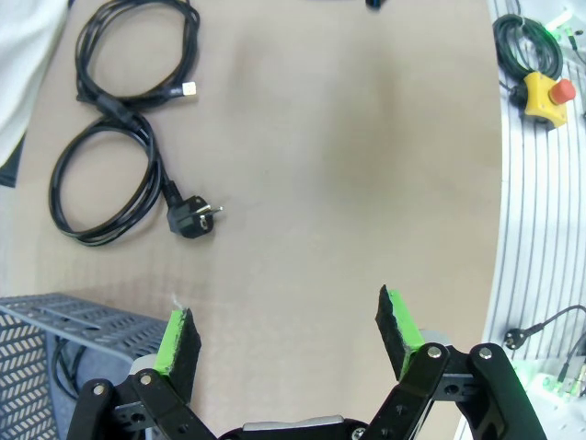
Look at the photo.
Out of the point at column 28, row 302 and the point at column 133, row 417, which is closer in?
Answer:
point at column 133, row 417
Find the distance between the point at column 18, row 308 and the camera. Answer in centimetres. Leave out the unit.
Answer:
21.6
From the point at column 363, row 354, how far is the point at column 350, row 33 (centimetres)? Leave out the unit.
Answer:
34.6
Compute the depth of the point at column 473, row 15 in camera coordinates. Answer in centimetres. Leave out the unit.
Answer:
33.0
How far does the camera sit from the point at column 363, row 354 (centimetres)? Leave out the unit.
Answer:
31.3
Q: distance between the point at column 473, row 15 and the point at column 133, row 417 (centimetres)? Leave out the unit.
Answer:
49.9
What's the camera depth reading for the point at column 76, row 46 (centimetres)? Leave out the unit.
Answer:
34.3
